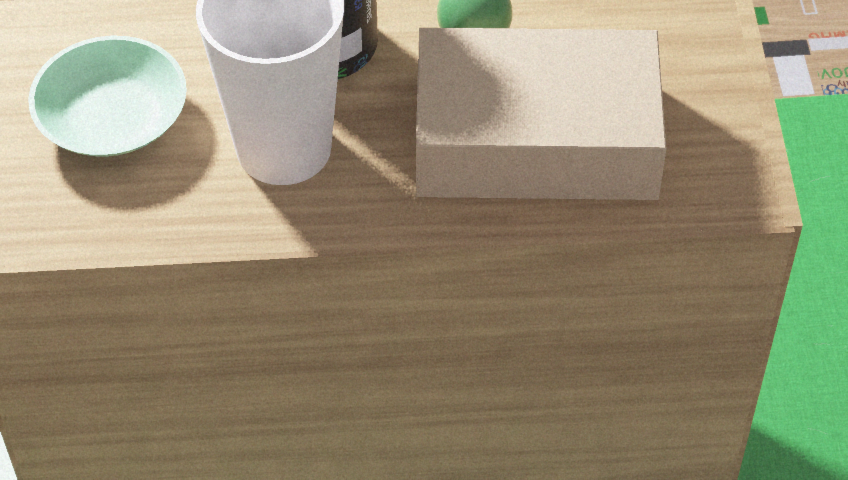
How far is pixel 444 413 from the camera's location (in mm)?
1131

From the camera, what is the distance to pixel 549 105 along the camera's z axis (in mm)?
1000

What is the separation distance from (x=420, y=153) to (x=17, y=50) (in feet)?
0.841

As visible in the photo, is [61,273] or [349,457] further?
[349,457]

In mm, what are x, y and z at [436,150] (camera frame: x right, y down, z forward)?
(6, -46, 987)

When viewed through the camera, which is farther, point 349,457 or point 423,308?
point 349,457

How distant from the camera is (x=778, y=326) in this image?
59.65 inches

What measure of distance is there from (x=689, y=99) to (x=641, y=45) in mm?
54

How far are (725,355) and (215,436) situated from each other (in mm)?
305

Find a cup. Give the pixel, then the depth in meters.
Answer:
(276, 91), 0.951 meters

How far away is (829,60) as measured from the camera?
2.794 meters

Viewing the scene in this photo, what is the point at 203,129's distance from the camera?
1.049m

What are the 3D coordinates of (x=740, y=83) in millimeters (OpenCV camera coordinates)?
(177, -88, 1067)

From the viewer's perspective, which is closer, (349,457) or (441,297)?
(441,297)

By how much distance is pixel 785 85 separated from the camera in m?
2.765

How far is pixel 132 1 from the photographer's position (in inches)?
43.58

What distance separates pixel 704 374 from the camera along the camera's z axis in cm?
111.3

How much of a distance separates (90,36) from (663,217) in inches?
13.54
